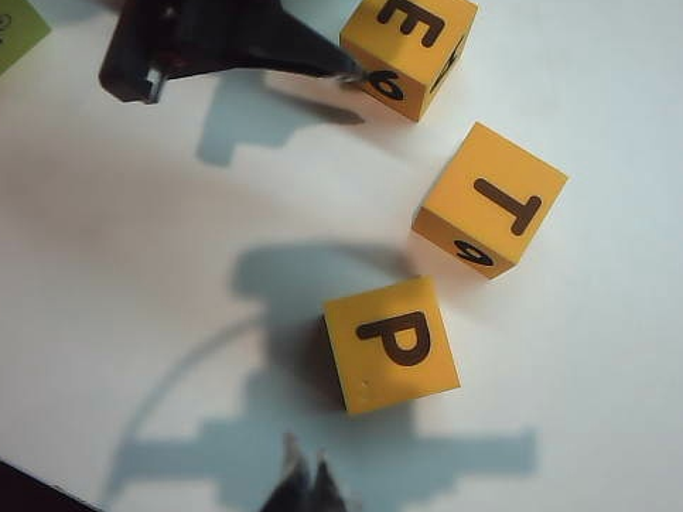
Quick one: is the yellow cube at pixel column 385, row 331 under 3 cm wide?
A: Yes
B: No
B
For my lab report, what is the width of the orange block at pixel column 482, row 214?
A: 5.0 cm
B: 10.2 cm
A
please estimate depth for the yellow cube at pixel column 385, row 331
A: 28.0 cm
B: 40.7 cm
A
